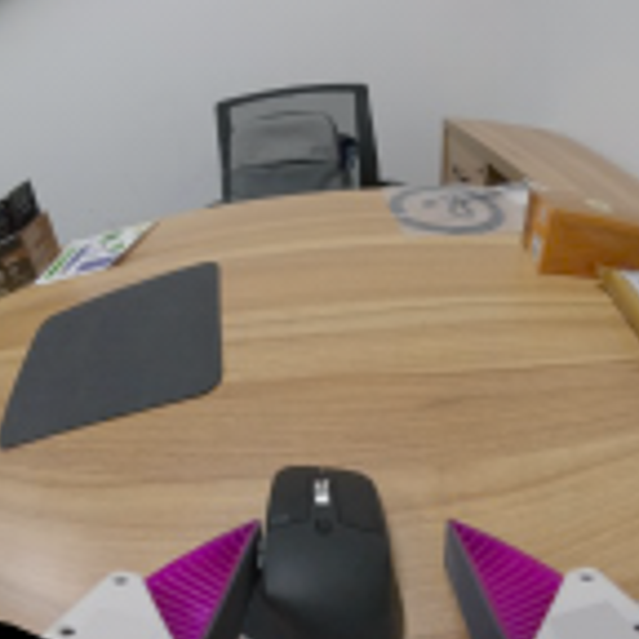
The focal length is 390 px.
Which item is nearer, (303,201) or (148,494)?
(148,494)

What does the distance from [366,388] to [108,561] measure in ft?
0.71

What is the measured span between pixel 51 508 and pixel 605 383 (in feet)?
1.46

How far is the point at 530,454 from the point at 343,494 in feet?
0.42

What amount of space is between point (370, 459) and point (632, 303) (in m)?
0.29

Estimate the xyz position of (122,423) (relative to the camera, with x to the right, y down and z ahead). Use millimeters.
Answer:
(-157, 75, 269)

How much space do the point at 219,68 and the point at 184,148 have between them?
1.332ft

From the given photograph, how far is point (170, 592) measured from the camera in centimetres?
9.0

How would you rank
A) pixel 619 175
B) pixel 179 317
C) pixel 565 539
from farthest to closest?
1. pixel 619 175
2. pixel 179 317
3. pixel 565 539

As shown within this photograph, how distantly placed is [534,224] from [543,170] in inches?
17.46

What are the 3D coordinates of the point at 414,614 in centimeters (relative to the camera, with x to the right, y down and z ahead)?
(4.5, 14.5, 14.8)

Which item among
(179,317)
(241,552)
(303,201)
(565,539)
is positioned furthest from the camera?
(303,201)

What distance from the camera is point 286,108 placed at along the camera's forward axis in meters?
0.97

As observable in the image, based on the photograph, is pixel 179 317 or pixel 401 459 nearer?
pixel 401 459

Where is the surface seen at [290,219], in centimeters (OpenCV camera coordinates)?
(-4.0, -13.6, 51.4)

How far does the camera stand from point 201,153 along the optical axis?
1.58 meters

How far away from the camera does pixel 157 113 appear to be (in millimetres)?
1438

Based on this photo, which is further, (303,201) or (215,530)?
(303,201)

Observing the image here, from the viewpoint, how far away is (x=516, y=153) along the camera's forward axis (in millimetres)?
786

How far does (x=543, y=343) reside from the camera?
0.29m

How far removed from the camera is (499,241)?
426 millimetres

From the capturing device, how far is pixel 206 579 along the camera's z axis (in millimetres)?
102

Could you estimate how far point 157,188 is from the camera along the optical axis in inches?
65.71
